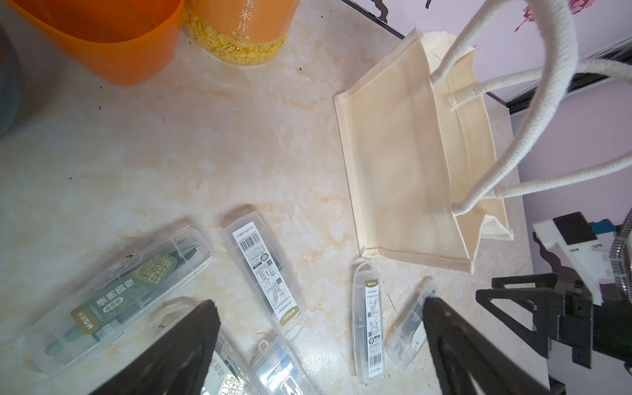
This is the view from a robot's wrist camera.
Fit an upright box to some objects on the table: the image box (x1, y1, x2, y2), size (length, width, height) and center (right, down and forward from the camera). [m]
clear plastic case: [352, 261, 384, 384], [0.137, 0.039, 0.019], [0.067, 0.155, 0.306] m

